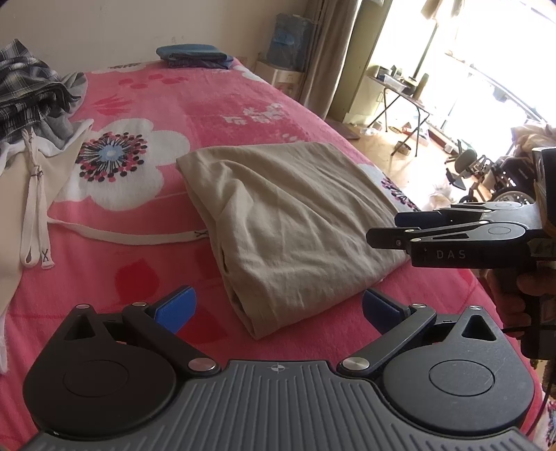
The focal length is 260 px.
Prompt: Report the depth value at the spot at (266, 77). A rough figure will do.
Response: ~160 centimetres.

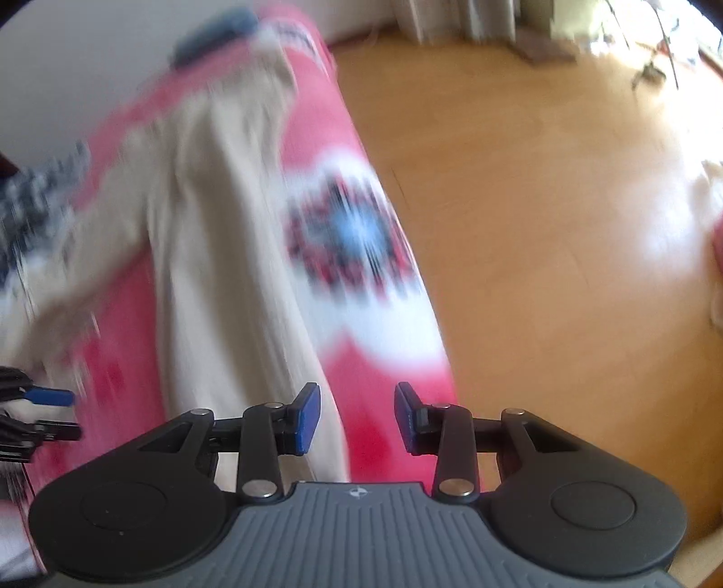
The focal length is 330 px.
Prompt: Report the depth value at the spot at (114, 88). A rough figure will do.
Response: ~111 centimetres.

